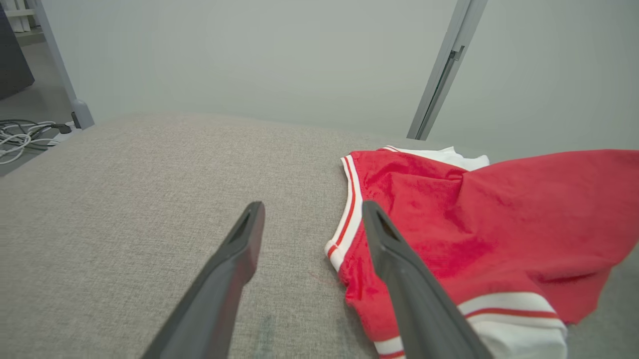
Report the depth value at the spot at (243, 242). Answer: Roughly 8.0 cm.
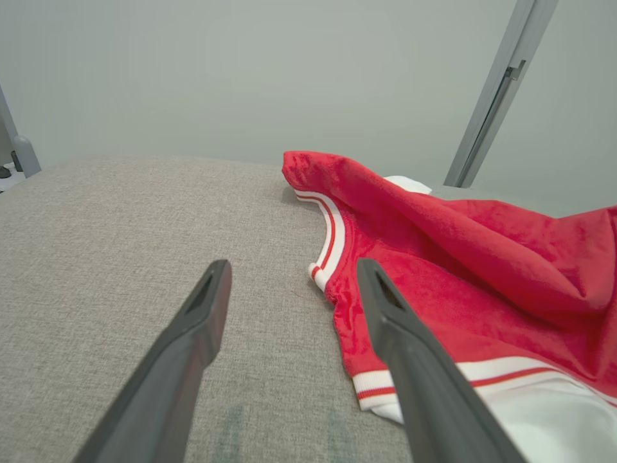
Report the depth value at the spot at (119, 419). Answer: Roughly 5.5 cm.
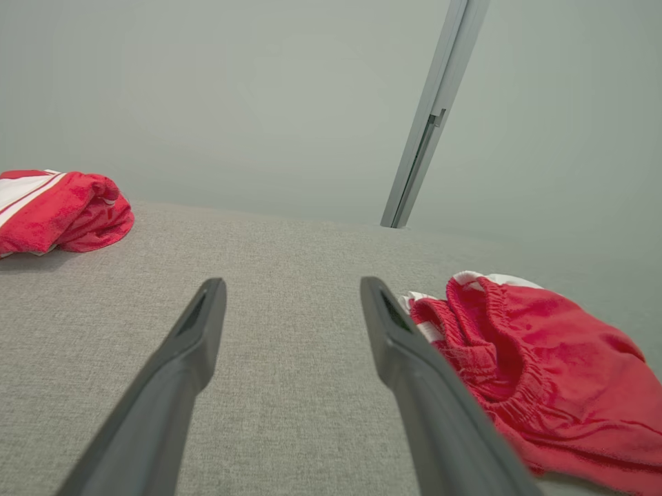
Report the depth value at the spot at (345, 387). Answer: Roughly 21.8 cm.
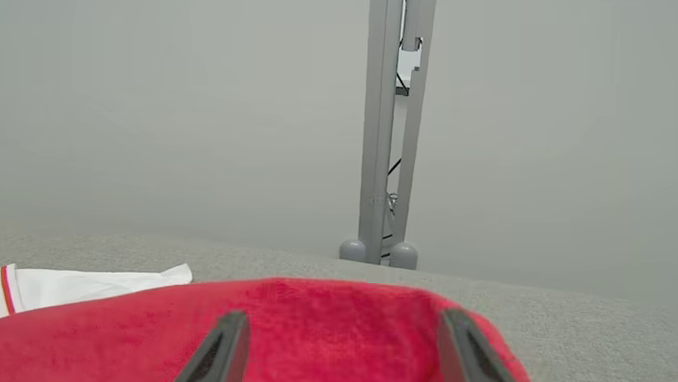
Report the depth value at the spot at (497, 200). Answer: Roughly 62.2 cm.
